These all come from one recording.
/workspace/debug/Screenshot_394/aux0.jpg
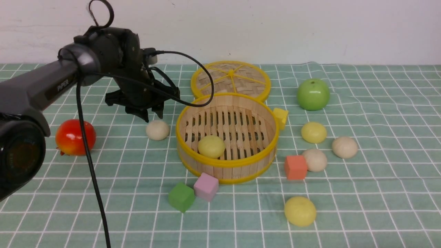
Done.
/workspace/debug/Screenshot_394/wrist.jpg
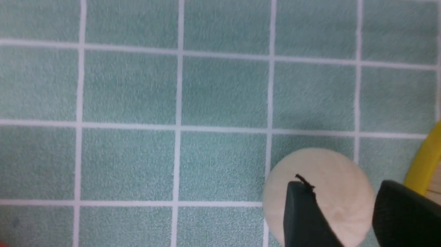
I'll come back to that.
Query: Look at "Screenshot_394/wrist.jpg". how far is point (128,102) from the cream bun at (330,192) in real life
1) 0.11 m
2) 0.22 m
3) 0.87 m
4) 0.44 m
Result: 1
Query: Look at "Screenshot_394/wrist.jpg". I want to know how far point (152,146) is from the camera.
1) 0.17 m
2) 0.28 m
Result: 1
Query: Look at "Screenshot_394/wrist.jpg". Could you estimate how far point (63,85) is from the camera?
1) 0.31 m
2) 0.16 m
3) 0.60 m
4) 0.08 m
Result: 2
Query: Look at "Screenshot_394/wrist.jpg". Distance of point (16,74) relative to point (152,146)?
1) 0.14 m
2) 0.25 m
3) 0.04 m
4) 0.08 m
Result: 4
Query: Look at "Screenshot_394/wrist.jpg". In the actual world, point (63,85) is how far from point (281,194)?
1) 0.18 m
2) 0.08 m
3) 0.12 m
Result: 3
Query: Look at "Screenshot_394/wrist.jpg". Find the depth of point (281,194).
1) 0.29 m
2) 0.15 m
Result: 2
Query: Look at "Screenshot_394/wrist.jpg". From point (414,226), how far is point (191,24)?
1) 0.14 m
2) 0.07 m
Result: 1
